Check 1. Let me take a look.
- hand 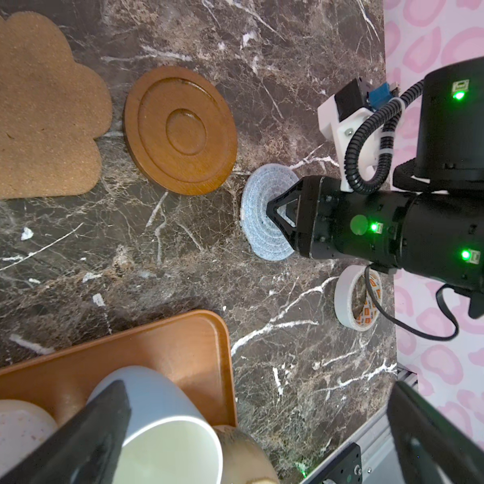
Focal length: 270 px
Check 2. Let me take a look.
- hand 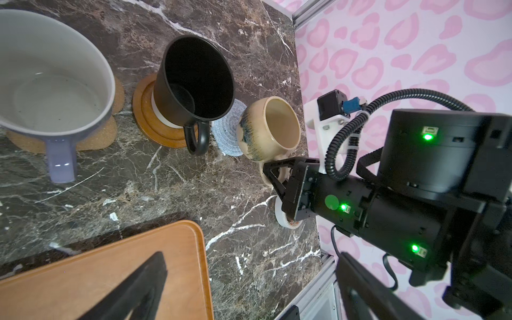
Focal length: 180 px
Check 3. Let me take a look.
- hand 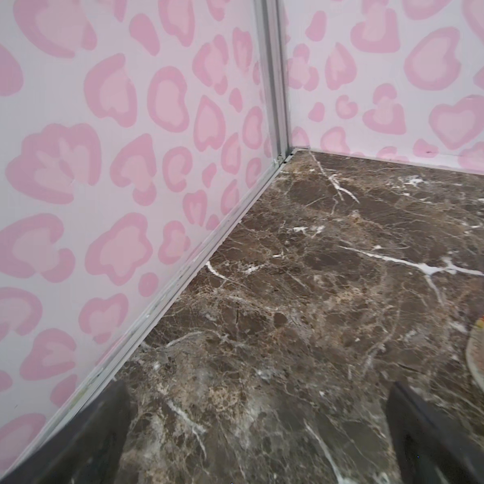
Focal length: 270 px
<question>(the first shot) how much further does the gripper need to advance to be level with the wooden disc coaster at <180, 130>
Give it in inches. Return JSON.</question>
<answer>{"estimate_in": 8.3}</answer>
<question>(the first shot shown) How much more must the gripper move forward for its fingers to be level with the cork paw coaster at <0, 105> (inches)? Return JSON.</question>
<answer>{"estimate_in": 5.7}</answer>
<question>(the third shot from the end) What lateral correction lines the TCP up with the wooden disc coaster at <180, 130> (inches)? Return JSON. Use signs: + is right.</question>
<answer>{"right_in": -2.7}</answer>
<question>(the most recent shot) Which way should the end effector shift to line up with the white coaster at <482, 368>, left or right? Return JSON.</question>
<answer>{"estimate": "right"}</answer>
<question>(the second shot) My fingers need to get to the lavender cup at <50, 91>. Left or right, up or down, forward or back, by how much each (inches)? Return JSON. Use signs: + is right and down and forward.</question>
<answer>{"right_in": -8.5, "down_in": -2.5, "forward_in": 5.8}</answer>
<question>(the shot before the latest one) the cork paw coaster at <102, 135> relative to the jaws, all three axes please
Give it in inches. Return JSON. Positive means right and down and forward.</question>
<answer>{"right_in": -7.2, "down_in": -0.5, "forward_in": 6.1}</answer>
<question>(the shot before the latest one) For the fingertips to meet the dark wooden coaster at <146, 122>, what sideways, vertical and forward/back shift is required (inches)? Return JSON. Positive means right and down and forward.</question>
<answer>{"right_in": -5.6, "down_in": -0.7, "forward_in": 7.5}</answer>
